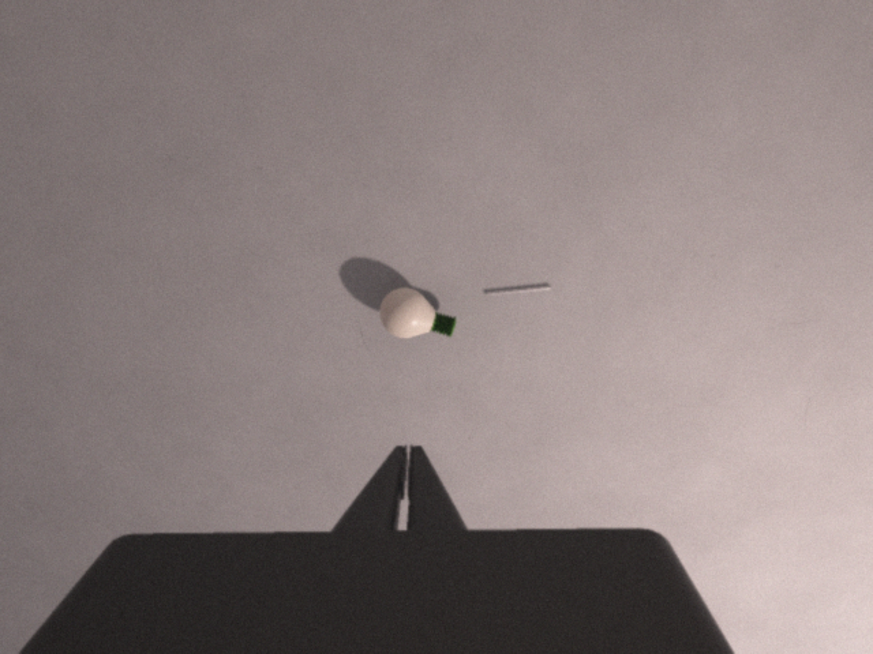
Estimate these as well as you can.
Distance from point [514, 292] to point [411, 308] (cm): 6.9
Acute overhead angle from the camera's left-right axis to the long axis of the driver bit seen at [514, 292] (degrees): 7
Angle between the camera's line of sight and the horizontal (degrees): 63
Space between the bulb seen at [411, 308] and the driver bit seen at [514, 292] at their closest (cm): 2.5
